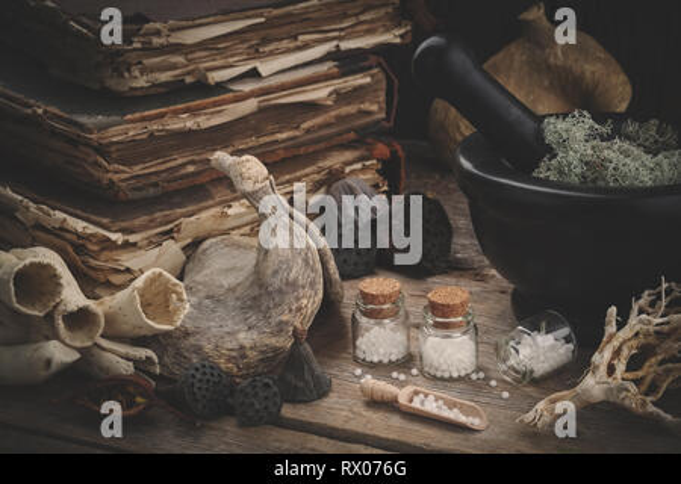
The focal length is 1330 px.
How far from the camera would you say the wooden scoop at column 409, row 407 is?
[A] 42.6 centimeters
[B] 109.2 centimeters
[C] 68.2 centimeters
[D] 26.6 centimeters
C
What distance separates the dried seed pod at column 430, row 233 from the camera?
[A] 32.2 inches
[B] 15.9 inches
A
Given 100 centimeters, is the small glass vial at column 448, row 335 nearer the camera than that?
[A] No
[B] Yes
B
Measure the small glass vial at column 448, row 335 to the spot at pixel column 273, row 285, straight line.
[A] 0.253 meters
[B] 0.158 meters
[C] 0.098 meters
C
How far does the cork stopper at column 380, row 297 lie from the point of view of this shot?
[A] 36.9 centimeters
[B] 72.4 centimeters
B
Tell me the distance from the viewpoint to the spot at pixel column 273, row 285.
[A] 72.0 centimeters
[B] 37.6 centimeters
A
